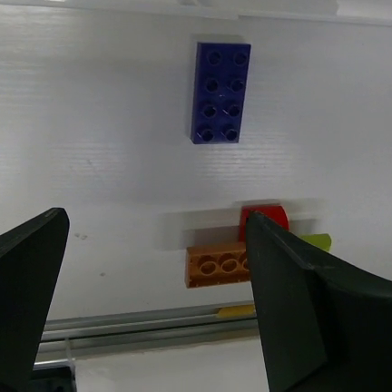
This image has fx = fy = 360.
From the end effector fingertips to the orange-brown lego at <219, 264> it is 12.8cm.
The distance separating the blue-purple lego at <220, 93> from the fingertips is 10.8cm.
